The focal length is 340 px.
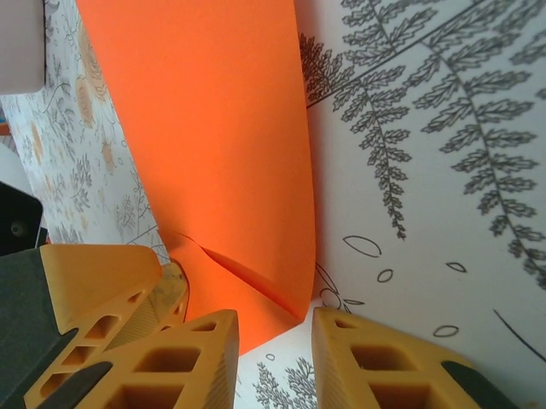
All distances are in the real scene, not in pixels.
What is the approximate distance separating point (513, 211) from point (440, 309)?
0.025 metres

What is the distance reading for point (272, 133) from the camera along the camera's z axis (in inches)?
3.33

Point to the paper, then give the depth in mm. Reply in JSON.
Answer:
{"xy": [214, 128], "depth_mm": 100}

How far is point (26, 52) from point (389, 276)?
0.274 metres

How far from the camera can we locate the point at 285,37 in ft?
0.241

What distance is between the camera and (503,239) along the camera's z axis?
0.179ft

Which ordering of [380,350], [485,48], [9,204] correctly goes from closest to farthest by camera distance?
[485,48]
[380,350]
[9,204]

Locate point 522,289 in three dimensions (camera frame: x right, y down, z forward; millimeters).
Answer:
(41, 14, 54)

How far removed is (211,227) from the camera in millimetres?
118

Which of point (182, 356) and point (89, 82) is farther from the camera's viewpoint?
point (89, 82)

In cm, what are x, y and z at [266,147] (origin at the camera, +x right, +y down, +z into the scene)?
(-0.2, -1.5, 8.7)

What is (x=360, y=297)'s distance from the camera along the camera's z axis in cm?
8.1

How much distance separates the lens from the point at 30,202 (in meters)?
0.190

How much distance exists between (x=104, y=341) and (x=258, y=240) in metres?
0.073

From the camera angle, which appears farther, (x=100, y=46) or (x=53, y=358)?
(x=100, y=46)

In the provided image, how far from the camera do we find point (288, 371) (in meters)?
0.114

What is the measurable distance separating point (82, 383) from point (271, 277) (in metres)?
0.056

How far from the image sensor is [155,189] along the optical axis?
0.141 m
